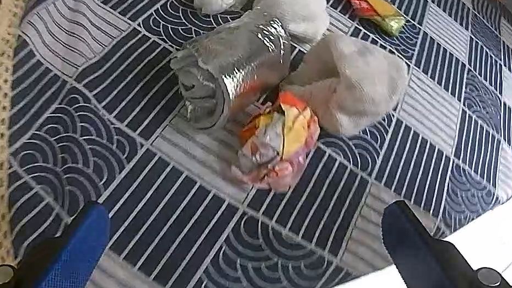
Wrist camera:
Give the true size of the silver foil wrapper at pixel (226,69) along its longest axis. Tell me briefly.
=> 8.1 cm, roughly.
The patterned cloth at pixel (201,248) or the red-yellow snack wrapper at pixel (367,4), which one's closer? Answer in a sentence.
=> That's the patterned cloth.
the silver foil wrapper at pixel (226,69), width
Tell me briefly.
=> Looks like 5.1 cm.
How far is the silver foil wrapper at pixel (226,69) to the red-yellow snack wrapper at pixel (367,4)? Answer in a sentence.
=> That's roughly 20.9 cm.
